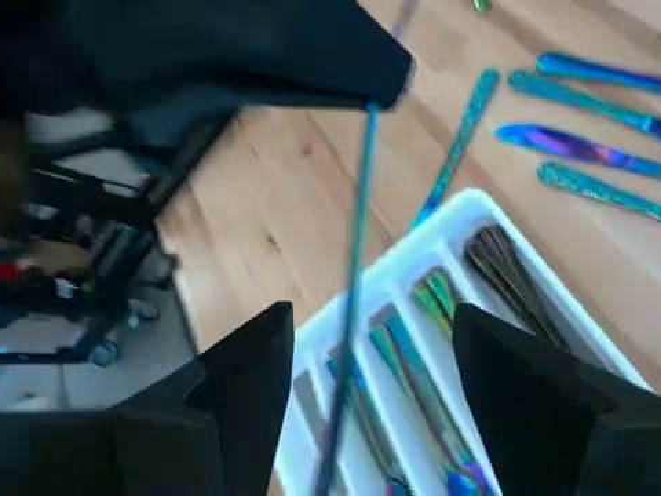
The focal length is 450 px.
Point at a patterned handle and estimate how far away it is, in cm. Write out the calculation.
Pixel: (532, 84)
Edge pixels: (509, 77), (649, 123)
Span in the image = sqrt((649 - 509)^2 + (123 - 77)^2) = 147 px
Actual span: about 12.0 cm
Distance = focal length * actual span / span in the image = 450 * 12.0 / 147 = 36.7 cm
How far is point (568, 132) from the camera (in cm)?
36.5
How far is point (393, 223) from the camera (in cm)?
45.1
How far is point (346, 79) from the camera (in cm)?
11.5
